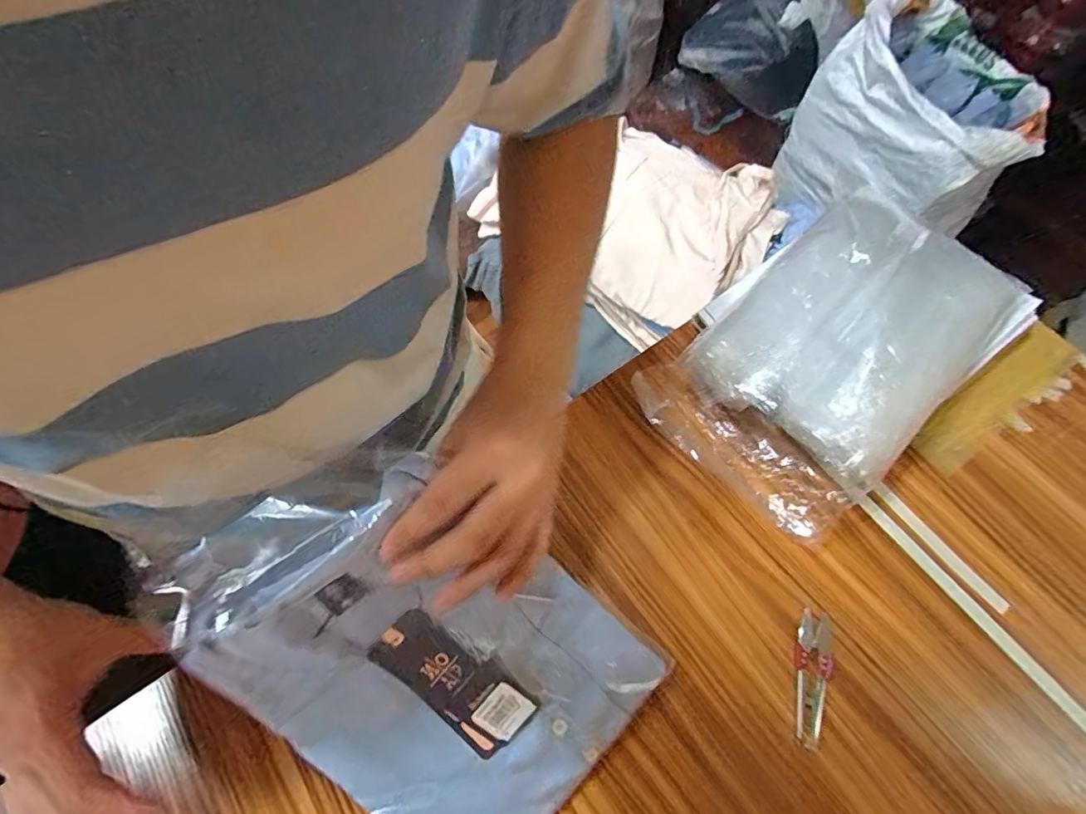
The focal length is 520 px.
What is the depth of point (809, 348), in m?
0.43
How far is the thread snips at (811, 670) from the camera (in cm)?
41.2
